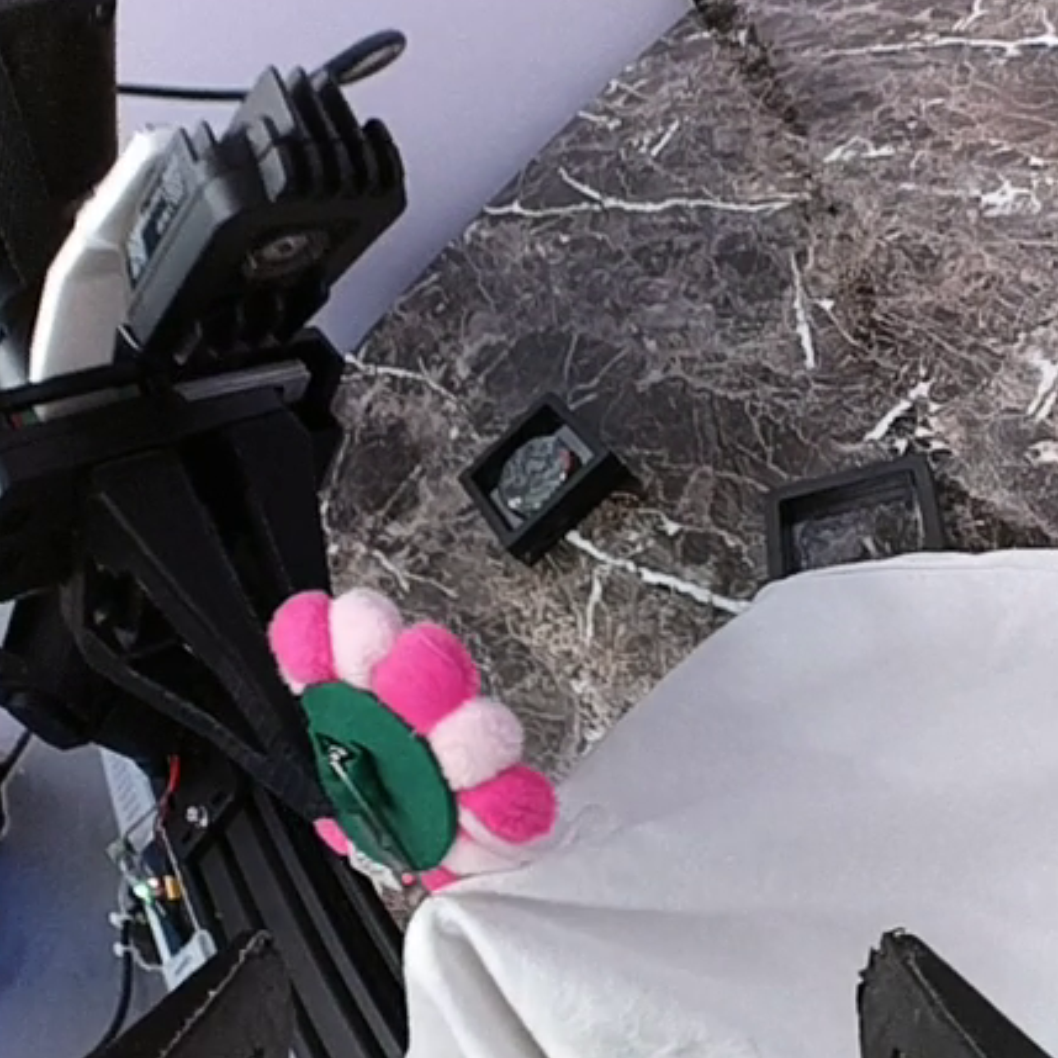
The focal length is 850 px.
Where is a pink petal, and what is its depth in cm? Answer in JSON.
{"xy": [427, 676], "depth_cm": 13.9}
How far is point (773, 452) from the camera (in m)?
0.370
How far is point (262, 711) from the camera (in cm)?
15.5
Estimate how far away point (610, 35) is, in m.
0.675
